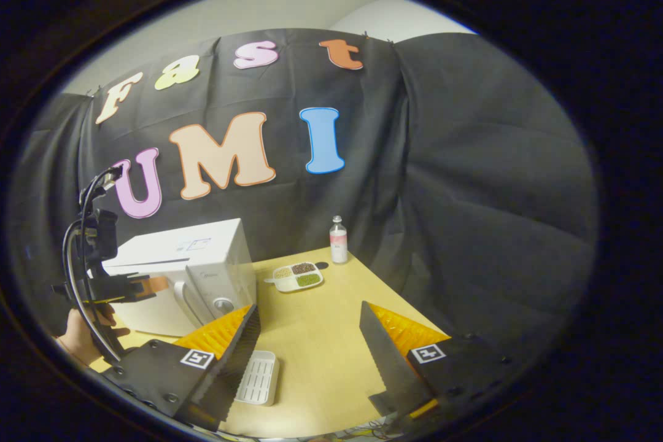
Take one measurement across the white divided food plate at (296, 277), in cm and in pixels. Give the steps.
Real size ≈ 16.5 cm
Edge pixels: (272, 282), (319, 271)
Apparent size = sqrt((319 - 272)^2 + (282 - 271)^2) = 48 px
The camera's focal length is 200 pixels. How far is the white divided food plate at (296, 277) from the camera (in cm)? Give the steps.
Distance from the camera = focal length * real size / apparent size = 200 * 16.5 / 48 = 68.8 cm
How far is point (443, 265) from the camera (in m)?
0.696
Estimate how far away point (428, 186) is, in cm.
69.6
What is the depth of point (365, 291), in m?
0.525
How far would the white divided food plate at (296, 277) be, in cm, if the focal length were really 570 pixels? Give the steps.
Distance from the camera = focal length * real size / apparent size = 570 * 16.5 / 48 = 195.9 cm
